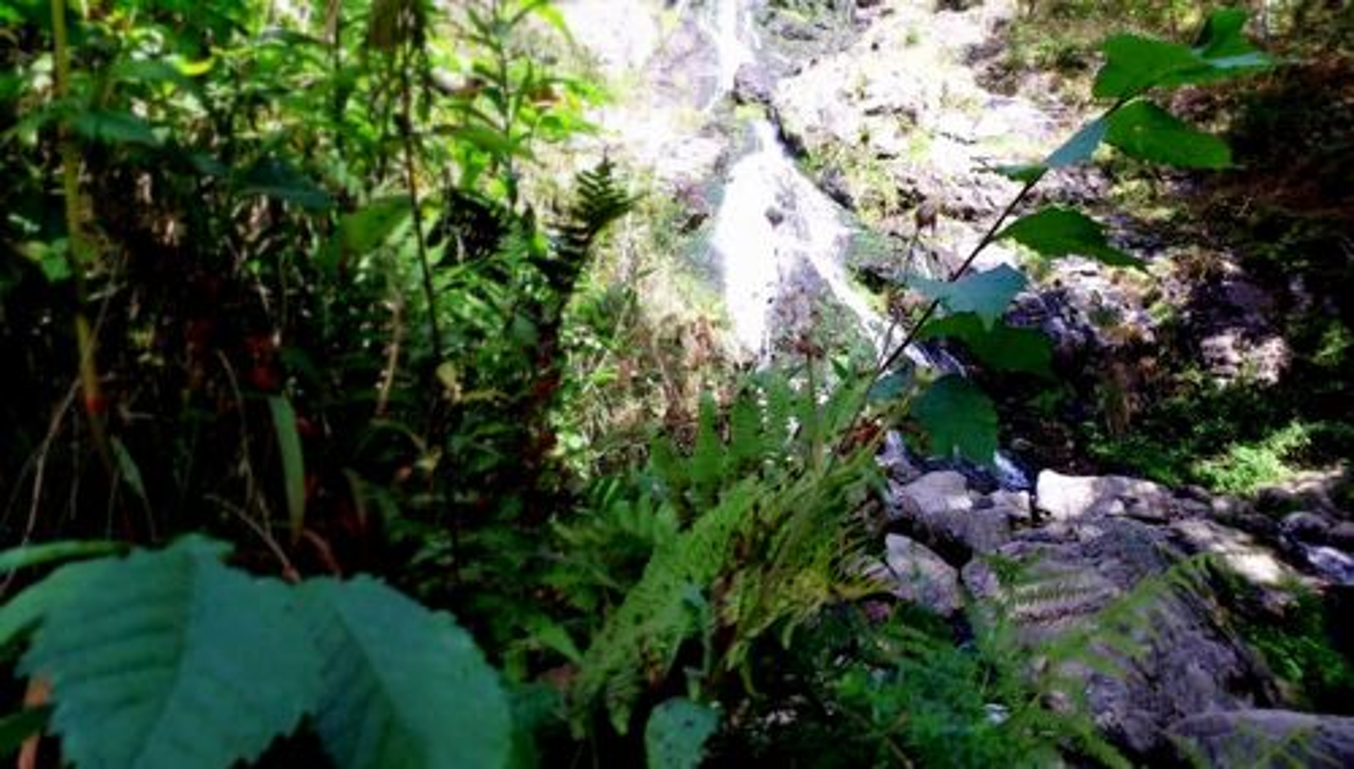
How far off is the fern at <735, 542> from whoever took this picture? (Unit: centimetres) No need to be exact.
Somewhere near 169 cm.
